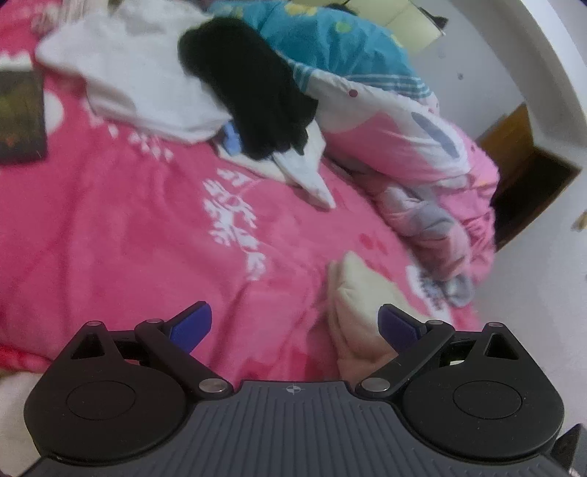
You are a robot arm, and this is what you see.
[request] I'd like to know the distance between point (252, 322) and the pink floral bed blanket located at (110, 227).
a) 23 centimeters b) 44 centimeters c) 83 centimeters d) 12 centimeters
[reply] d
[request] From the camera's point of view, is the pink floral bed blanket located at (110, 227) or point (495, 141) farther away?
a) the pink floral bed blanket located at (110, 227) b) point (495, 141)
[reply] b
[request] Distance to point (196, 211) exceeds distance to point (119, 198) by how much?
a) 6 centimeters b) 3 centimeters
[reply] a
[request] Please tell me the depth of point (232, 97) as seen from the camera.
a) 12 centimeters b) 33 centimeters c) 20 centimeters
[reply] b
